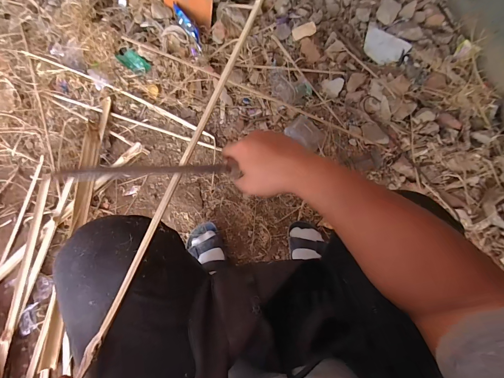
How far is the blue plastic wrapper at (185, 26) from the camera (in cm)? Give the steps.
Opposite edges: (176, 3), (200, 52)
Real size: about 18.7 cm
Apparent size = sqrt((200 - 176)^2 + (52 - 3)^2) = 55 px
Focal length: about 260 px
Depth = focal length * real size / apparent size = 260 * 18.7 / 55 = 88.4 cm
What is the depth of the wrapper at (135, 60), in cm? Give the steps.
Opposite edges: (119, 50), (147, 72)
Real size: about 12.2 cm
Apparent size = sqrt((147 - 119)^2 + (72 - 50)^2) = 36 px
Depth = focal length * real size / apparent size = 260 * 12.2 / 36 = 88.1 cm
